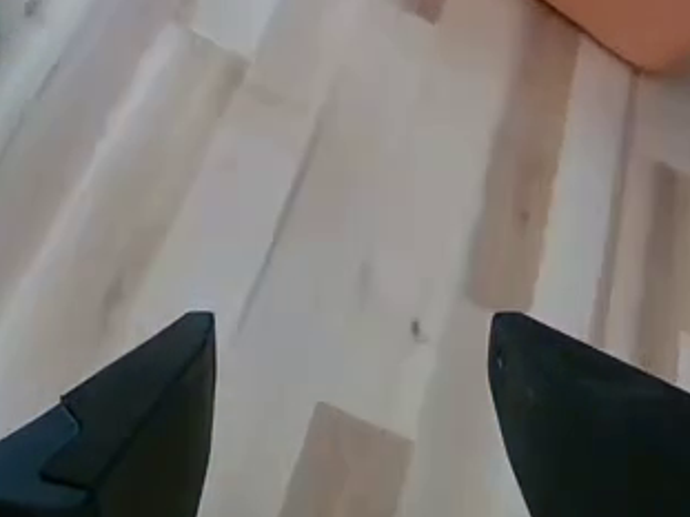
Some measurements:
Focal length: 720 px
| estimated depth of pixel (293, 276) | 0.325 meters |
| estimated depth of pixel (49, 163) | 0.299 meters |
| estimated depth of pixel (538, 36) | 0.436 meters |
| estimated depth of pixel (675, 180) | 0.437 meters |
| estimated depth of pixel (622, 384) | 0.079 meters |
